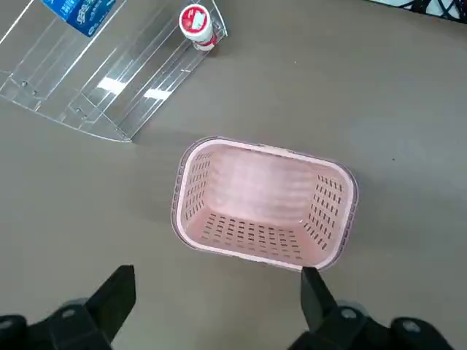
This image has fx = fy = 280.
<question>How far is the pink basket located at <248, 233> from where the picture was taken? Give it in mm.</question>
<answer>587 millimeters</answer>
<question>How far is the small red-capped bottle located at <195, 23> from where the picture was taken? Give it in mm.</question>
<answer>483 millimeters</answer>
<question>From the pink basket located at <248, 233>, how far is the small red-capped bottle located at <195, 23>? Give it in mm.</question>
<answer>405 millimeters</answer>
